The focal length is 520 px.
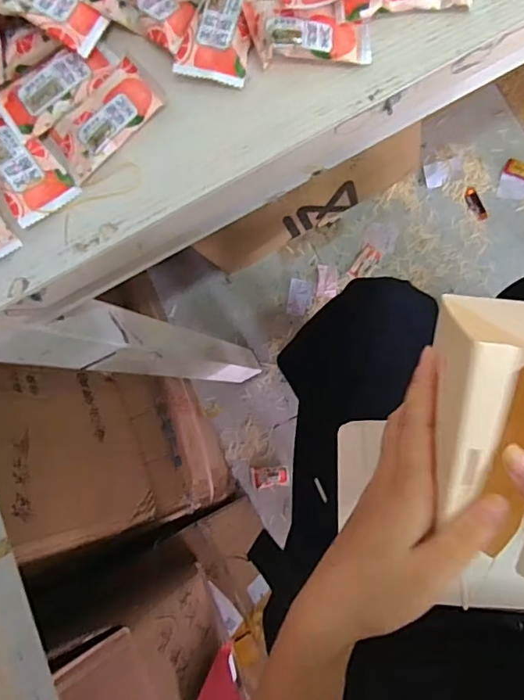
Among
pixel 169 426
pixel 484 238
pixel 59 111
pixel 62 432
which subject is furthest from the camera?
pixel 484 238

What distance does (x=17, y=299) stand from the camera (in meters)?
0.32

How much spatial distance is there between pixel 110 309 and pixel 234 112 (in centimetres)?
27.9

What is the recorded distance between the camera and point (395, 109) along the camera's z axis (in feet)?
0.94

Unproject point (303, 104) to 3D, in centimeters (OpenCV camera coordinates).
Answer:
(2.3, -13.7, 28.8)

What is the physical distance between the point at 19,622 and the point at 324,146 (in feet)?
1.17

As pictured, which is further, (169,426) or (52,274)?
(169,426)

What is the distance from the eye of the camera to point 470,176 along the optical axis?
950 mm

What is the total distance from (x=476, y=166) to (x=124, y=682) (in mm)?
956

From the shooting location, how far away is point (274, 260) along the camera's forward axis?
1.03 meters

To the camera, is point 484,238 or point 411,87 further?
point 484,238

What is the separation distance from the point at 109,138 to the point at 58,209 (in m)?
0.05

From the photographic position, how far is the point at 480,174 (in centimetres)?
94.7

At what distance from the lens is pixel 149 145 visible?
0.30 meters

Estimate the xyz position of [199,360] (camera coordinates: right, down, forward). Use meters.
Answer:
(-0.084, 0.013, 0.723)

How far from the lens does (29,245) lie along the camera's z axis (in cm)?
32.0

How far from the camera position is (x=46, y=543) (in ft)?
1.78

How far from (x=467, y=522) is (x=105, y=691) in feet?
1.38

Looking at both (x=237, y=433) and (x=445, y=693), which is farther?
(x=237, y=433)

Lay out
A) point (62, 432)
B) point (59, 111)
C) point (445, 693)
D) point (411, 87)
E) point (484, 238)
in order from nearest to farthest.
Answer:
point (411, 87), point (59, 111), point (445, 693), point (62, 432), point (484, 238)

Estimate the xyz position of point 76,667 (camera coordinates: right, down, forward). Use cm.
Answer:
(-16.6, 28.6, 48.9)

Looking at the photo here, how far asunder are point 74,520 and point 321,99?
1.665 ft

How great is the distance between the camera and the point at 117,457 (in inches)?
28.26
